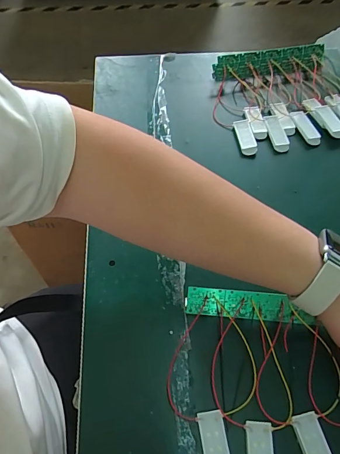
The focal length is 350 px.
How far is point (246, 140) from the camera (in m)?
0.458
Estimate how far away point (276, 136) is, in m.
0.458
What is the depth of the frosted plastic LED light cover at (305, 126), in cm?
47.1
